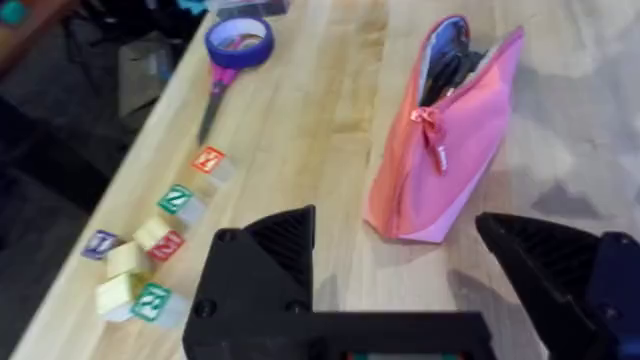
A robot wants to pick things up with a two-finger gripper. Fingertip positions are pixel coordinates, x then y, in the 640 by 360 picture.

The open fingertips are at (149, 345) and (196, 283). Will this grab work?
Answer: Yes

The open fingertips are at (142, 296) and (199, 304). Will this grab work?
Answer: No

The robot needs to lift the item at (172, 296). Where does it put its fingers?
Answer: [[146, 338], [185, 281]]

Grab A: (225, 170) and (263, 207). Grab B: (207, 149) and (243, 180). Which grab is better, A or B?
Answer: B

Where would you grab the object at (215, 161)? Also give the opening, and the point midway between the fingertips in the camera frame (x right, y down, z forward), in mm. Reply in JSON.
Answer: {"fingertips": [[197, 185], [235, 155]], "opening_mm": 56, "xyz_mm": [-116, -15, 421]}

